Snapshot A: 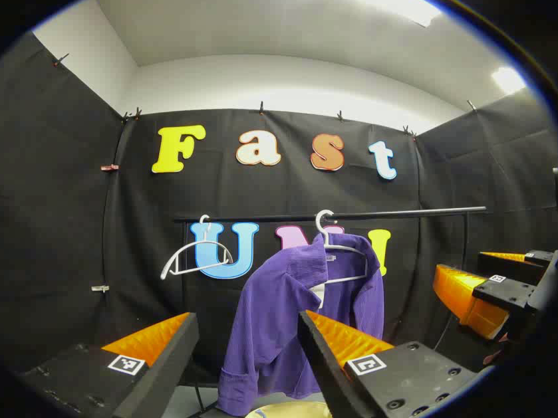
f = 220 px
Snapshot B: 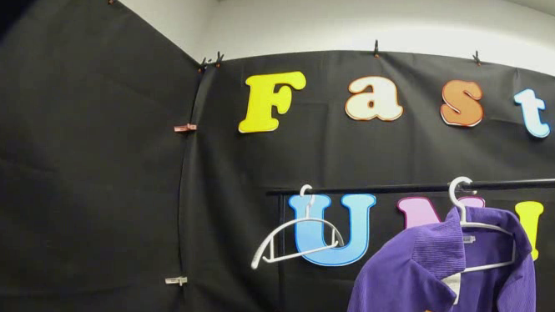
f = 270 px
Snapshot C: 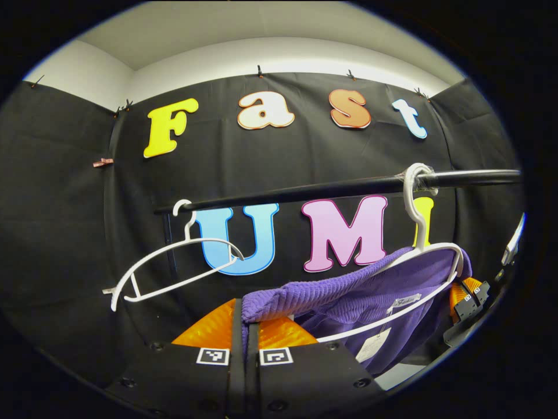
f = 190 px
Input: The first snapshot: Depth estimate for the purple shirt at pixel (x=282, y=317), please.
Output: ~42.1 cm
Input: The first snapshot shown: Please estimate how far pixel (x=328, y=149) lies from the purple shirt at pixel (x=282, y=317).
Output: ~100.7 cm
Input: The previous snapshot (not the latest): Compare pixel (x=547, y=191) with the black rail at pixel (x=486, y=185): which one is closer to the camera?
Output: the black rail at pixel (x=486, y=185)
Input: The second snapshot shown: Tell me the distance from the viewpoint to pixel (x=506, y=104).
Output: ~83.0 cm
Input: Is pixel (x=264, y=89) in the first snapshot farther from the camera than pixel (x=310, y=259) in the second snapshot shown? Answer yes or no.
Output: yes
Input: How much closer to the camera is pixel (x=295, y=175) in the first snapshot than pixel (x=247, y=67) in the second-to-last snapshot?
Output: 16.3 cm
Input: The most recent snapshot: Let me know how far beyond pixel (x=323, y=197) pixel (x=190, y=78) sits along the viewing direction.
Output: ~51.0 cm
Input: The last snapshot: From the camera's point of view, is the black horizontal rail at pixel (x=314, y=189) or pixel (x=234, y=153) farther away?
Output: pixel (x=234, y=153)
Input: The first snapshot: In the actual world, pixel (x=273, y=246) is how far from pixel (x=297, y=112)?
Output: ~91.6 cm
